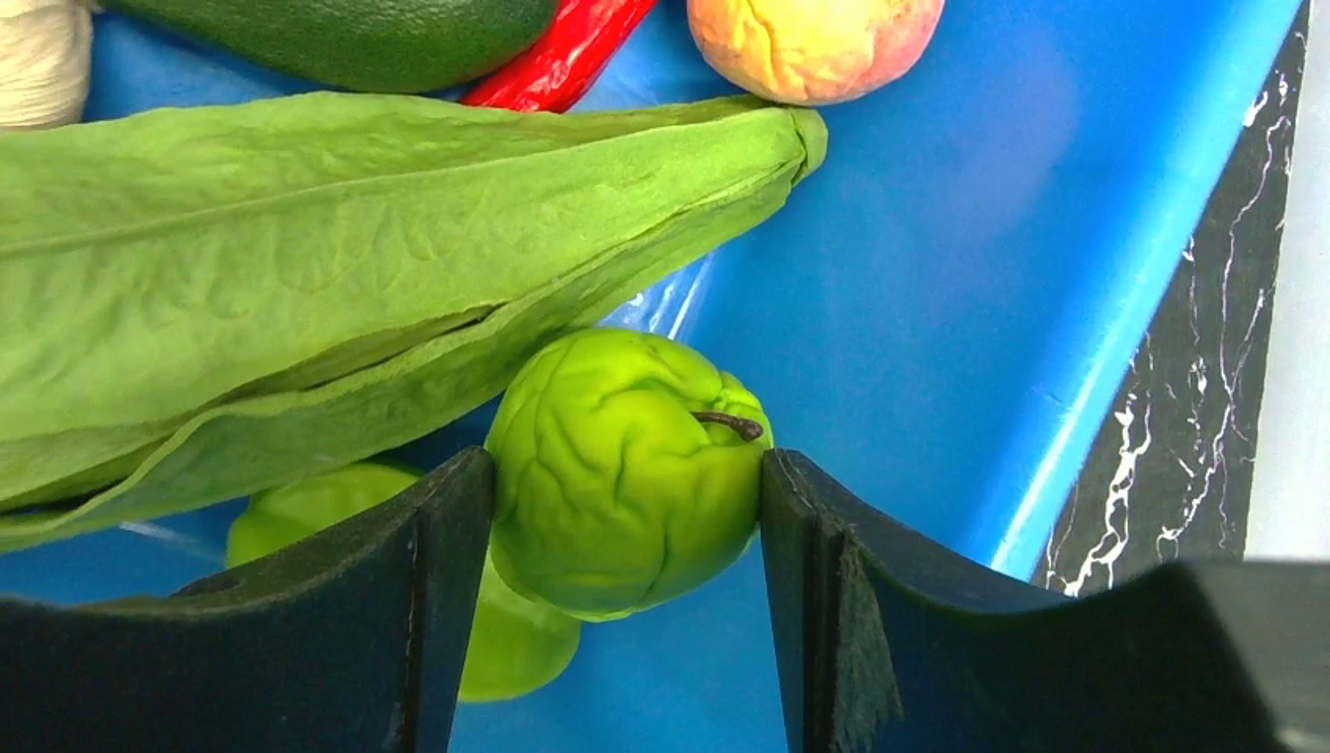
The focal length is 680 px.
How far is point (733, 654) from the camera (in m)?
0.167
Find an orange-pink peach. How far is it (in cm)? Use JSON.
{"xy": [805, 50], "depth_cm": 17.0}
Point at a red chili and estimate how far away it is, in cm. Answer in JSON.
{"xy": [546, 77], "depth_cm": 17.4}
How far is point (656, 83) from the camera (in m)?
0.205
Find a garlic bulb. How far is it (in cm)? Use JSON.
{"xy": [52, 69], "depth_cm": 13.4}
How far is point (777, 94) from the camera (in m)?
0.184
